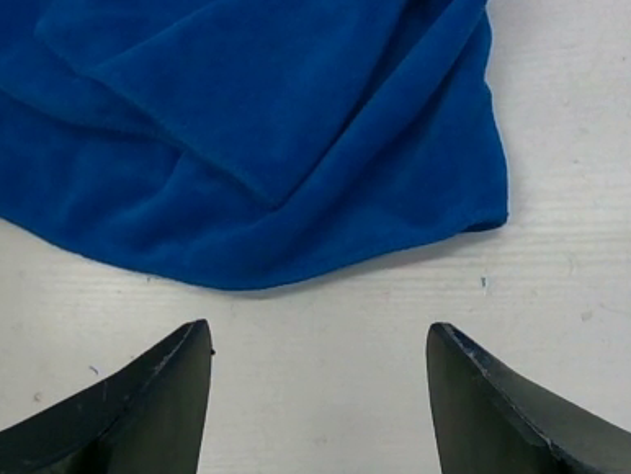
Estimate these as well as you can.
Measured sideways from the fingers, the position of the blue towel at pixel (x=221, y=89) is 4.0 centimeters left.
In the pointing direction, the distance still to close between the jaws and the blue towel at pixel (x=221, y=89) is 13.8 centimeters.
